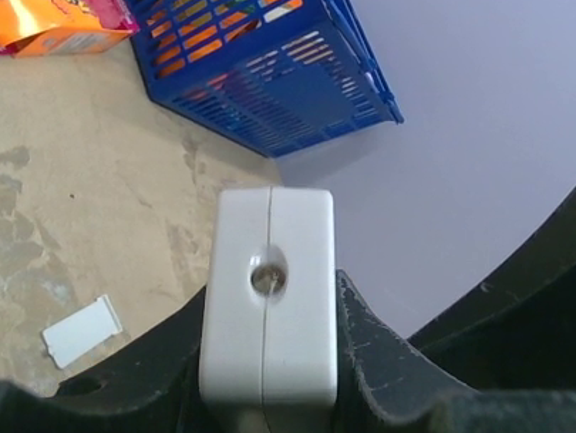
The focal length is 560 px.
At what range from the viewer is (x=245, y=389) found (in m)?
0.08

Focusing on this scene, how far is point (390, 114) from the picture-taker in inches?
29.65

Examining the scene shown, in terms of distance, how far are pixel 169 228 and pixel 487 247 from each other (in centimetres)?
48.8

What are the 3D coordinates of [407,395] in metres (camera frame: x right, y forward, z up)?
(0.015, 0.070, -0.022)

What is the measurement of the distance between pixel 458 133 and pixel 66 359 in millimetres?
656

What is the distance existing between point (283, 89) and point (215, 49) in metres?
0.10

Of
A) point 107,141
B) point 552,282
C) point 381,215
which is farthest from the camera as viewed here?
point 381,215

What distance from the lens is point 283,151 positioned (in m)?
0.83

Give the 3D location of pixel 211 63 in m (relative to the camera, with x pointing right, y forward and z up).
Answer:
(-0.072, 0.522, 0.145)

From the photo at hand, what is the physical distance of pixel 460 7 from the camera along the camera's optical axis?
83.3 cm

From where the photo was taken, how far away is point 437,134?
827mm

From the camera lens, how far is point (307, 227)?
0.09 meters

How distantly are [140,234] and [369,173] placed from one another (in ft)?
1.61

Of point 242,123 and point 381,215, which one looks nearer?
point 242,123

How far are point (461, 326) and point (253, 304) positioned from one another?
0.12 m

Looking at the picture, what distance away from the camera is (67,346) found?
0.33 meters

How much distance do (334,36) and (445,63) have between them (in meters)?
0.39

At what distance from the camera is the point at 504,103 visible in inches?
31.25

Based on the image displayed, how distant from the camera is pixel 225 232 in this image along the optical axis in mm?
87

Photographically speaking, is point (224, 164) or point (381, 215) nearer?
point (224, 164)

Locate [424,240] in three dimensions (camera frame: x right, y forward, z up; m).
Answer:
(0.204, 0.820, -0.034)

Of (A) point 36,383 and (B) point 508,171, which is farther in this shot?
(B) point 508,171

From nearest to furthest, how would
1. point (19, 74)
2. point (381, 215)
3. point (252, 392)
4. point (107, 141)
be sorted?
point (252, 392), point (19, 74), point (107, 141), point (381, 215)
